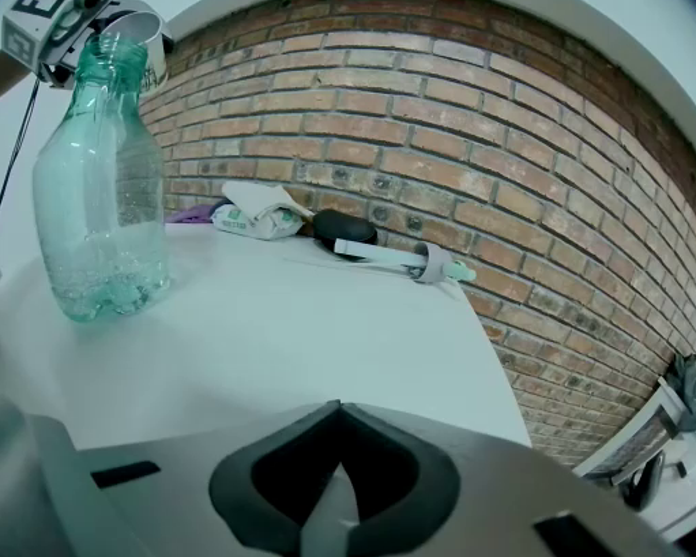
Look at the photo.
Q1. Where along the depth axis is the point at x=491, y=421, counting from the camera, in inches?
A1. 4.6 in

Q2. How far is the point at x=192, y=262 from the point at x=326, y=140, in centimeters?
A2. 38.3 cm

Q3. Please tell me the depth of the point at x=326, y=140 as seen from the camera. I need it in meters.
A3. 0.432 m

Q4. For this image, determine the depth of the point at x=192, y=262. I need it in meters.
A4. 0.256 m

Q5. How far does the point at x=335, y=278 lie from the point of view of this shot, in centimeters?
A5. 29.1 cm

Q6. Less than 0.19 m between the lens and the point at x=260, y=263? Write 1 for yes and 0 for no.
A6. 0

